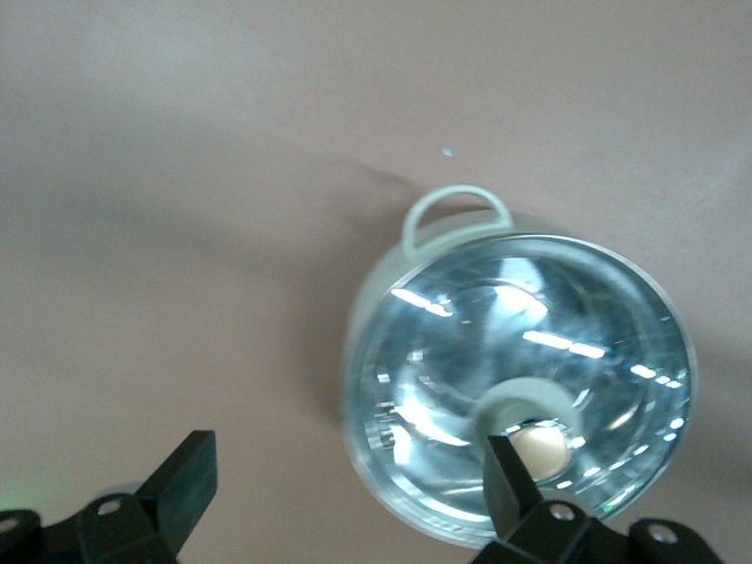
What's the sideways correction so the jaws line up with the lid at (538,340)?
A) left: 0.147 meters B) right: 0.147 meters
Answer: B) right: 0.147 meters
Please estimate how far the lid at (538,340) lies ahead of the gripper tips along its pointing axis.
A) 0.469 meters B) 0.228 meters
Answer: B) 0.228 meters
